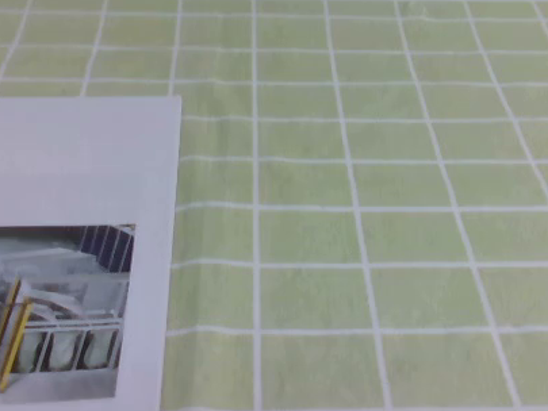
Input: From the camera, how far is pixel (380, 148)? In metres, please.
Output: 0.431
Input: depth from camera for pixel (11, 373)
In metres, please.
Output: 0.303
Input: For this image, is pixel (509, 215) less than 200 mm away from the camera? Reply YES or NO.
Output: NO.
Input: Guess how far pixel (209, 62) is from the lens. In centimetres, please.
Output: 49.9
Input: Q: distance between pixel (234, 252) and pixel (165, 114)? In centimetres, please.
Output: 12.0
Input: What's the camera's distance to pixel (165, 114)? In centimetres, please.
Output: 45.0
